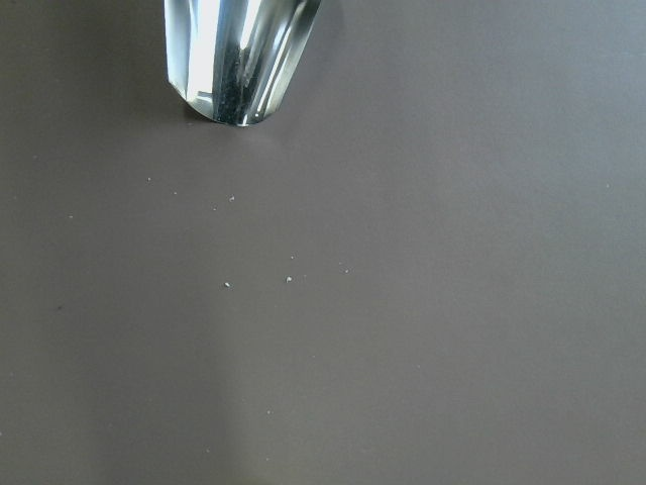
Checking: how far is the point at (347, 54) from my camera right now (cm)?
approximately 30.5 cm
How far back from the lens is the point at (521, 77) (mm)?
approximately 312 mm
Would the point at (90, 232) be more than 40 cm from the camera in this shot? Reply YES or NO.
NO
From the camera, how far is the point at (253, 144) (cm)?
approximately 30.3 cm
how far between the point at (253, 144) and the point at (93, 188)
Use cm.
approximately 10.6 cm
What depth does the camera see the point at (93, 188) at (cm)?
approximately 29.8 cm
